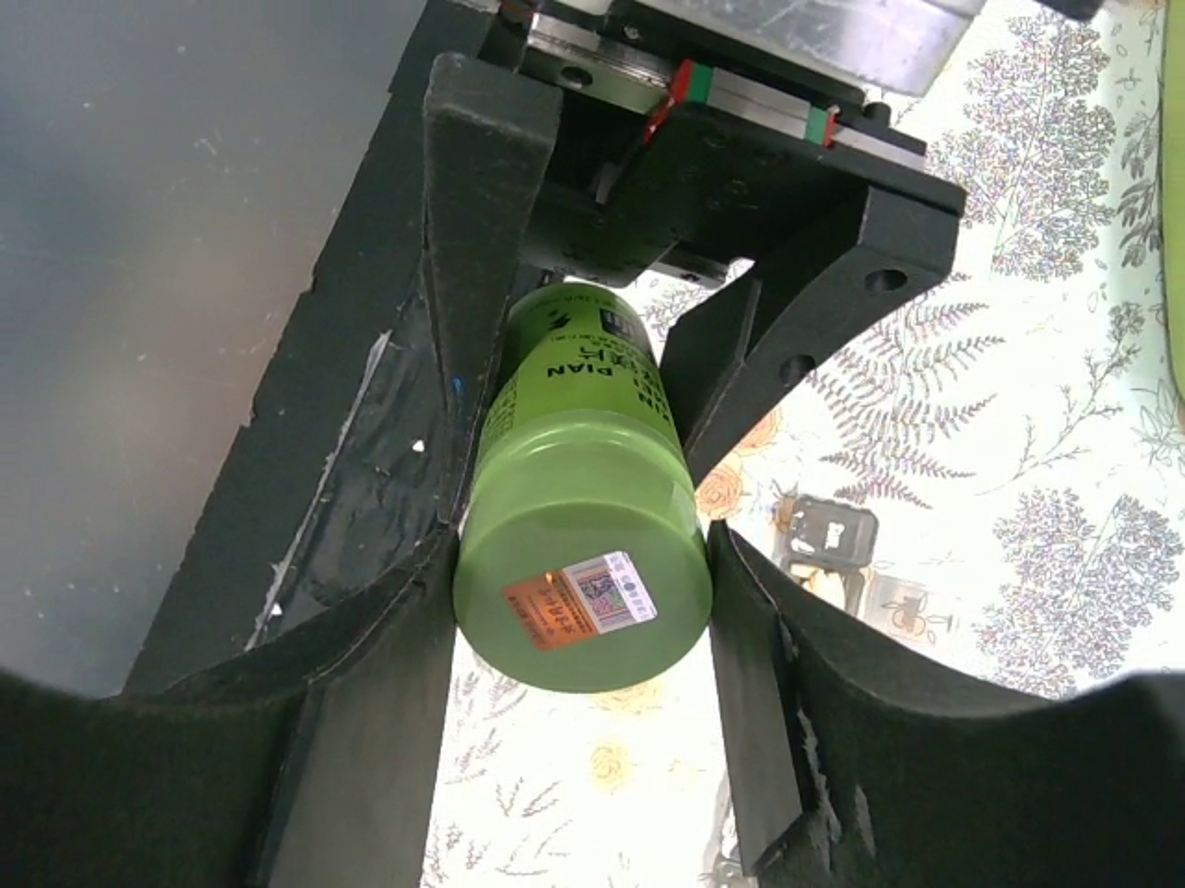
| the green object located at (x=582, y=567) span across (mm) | 44 |
